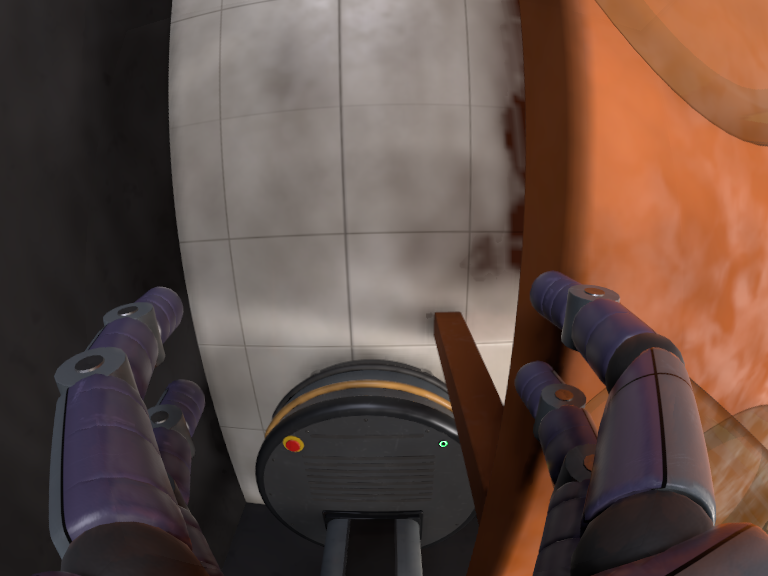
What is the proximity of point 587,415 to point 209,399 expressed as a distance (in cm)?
114.0

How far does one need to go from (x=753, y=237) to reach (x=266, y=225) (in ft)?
2.98

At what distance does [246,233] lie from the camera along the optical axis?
898 millimetres

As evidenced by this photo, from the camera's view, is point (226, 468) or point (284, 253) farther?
point (226, 468)

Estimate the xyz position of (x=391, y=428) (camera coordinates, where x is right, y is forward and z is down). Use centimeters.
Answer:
(1.6, 76.4, 29.6)

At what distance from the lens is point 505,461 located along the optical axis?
228 mm

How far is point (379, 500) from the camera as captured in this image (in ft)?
2.75

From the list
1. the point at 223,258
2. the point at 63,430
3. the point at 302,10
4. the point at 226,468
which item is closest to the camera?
the point at 63,430

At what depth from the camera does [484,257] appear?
91.3 centimetres

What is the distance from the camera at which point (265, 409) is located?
106.5cm

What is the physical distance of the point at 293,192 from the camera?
86.6 centimetres

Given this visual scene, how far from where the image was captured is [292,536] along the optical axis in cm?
108.1

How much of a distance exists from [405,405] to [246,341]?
1.610 feet

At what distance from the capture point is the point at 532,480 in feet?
0.61

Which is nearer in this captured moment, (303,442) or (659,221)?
(659,221)

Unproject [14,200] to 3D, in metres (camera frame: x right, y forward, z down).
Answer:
(-0.551, 0.365, -0.131)

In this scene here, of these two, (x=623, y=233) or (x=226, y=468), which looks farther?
(x=226, y=468)

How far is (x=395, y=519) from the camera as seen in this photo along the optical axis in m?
0.84

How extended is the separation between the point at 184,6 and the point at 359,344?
1031 millimetres

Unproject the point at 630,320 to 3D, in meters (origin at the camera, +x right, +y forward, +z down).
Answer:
(0.071, 0.093, 0.009)

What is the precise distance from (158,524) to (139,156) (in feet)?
2.95

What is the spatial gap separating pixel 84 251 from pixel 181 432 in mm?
642

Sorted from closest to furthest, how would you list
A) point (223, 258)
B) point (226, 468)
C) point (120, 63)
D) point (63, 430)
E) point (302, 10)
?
point (63, 430) → point (120, 63) → point (302, 10) → point (223, 258) → point (226, 468)
